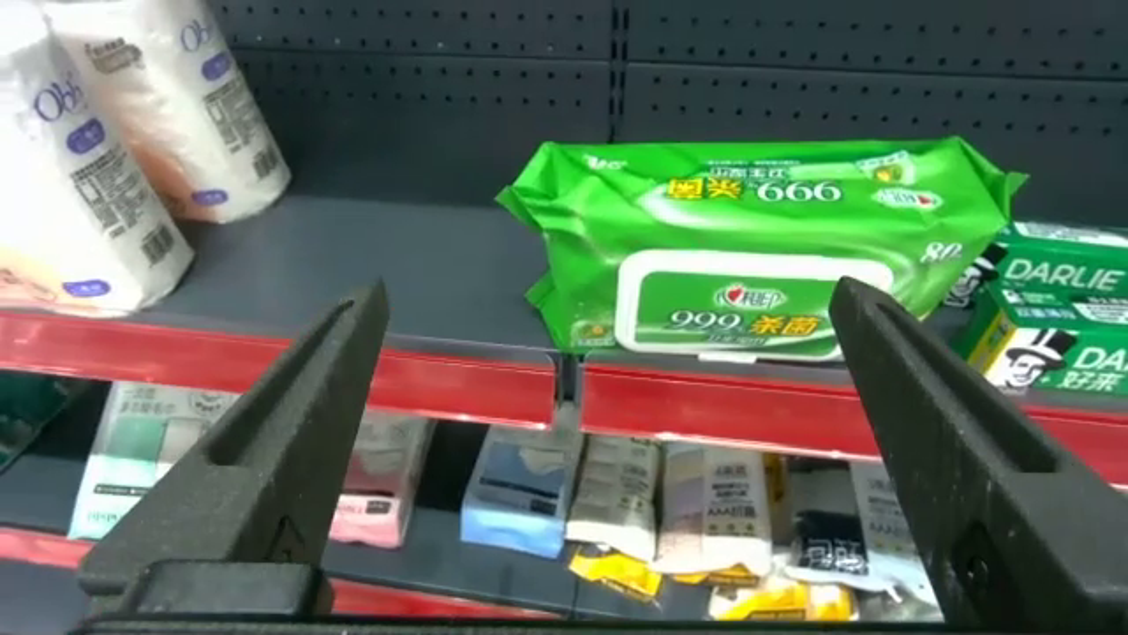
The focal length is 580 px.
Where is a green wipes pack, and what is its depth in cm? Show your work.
Location: (765, 247)
Endpoints: (547, 252), (986, 248)
Span in pixels = √((986 − 547)² + (252 − 248)²) = 439 px
True span ≈ 18.9 cm
Depth = focal length × true span ÷ span in pixels = 580 × 18.9 ÷ 439 = 25.0 cm
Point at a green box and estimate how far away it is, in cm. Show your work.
Location: (1058, 318)
Endpoints: (1041, 389), (1042, 292)
Span in pixels = √((1042 − 1041)² + (389 − 292)²) = 97 px
True span ≈ 4.9 cm
Depth = focal length × true span ÷ span in pixels = 580 × 4.9 ÷ 97 = 29.3 cm
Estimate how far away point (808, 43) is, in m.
0.468
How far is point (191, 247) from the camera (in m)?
0.402
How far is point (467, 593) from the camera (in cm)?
64.9
